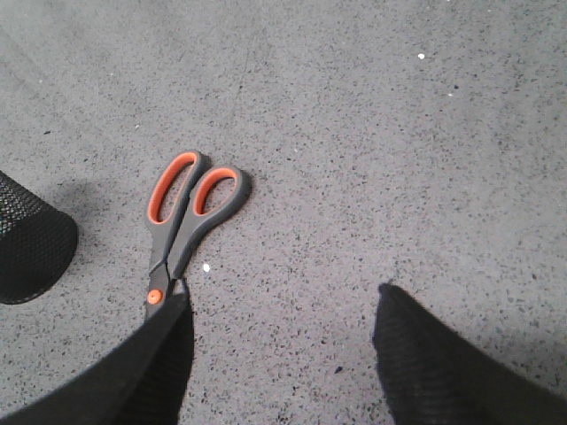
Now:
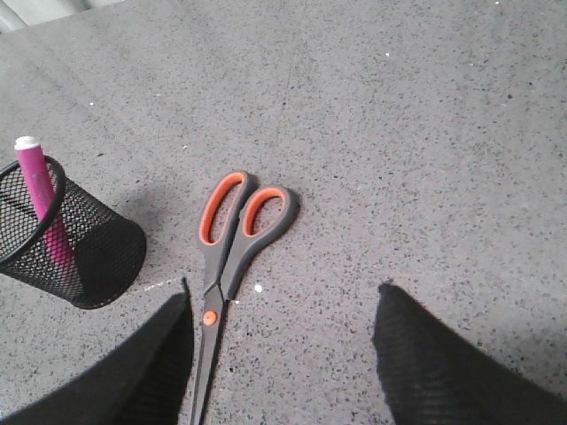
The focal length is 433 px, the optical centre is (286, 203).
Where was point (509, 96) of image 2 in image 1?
[456, 87]
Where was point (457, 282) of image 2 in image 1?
[399, 260]
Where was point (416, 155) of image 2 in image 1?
[367, 140]
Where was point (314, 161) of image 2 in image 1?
[268, 144]
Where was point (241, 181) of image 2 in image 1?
[193, 161]
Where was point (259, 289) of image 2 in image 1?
[206, 269]
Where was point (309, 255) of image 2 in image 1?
[259, 235]
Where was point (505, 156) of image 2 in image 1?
[449, 142]
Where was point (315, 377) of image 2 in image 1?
[259, 353]
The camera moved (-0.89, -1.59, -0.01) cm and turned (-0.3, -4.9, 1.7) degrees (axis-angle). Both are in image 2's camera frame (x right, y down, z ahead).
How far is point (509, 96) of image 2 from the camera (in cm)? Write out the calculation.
Match in image 1: (456, 87)
Lens distortion: small
With the camera's turn undone = (456, 87) rotated by (0.3, 4.9, -1.7) degrees = (497, 74)
Shift in y = 74 - 96 = -22 px
Pixels from centre = 74 - 203 = -129 px
Depth = (focal length × move down - pixels from centre × move ahead) / shift = (433 × (-1.59) - (-129) × (-0.01)) / (-22) = (-688.47 - 1.29) / (-22) = -689.76 / (-22) = 31.4 cm
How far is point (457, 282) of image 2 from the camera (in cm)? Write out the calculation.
Match in image 1: (399, 260)
Lens distortion: small
With the camera's turn undone = (399, 260) rotated by (0.3, 4.9, -1.7) degrees = (441, 255)
Shift in y = 255 - 282 = -27 px
Pixels from centre = 255 - 203 = 52 px
Depth = (focal length × move down - pixels from centre × move ahead) / shift = (433 × (-1.59) - 52 × (-0.01)) / (-27) = (-688.47 - (-0.52)) / (-27) = -687.95 / (-27) = 25.5 cm
